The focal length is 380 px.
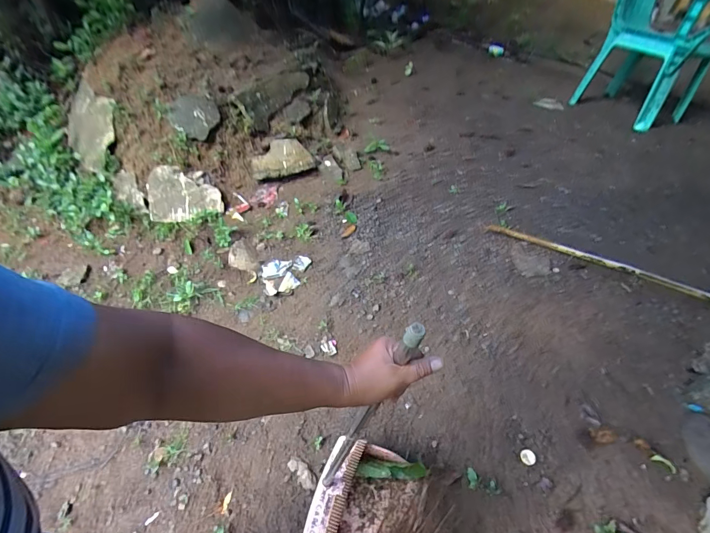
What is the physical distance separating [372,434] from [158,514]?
1.996 feet

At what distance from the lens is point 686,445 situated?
103.5cm

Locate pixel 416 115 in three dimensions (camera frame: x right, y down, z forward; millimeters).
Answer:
(357, -877, 2208)

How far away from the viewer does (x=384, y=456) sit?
3.209 feet

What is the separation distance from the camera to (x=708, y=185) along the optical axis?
165.8 centimetres

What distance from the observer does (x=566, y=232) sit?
150.8cm

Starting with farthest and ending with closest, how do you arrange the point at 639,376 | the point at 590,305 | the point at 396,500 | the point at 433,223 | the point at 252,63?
the point at 252,63 > the point at 433,223 > the point at 590,305 > the point at 639,376 > the point at 396,500

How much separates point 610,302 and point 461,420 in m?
0.733

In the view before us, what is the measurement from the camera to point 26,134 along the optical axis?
2185 millimetres

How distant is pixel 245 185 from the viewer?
1876mm

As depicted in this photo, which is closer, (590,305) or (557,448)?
(557,448)

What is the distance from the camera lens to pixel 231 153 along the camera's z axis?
1.848 metres

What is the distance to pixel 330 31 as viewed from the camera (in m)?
2.513

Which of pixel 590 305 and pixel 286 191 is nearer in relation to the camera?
pixel 590 305

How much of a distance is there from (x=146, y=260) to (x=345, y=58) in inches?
72.78

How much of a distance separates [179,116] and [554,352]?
185.2cm

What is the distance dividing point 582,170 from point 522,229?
1.625 ft

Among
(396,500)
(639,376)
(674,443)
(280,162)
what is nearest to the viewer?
(396,500)

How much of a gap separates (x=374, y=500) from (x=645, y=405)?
2.690 feet

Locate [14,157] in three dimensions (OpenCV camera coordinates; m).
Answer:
(-1.800, -0.574, 2.010)

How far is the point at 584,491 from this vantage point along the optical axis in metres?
0.963

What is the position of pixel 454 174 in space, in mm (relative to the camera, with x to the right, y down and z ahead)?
(474, -438, 1811)

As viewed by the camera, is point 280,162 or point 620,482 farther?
point 280,162
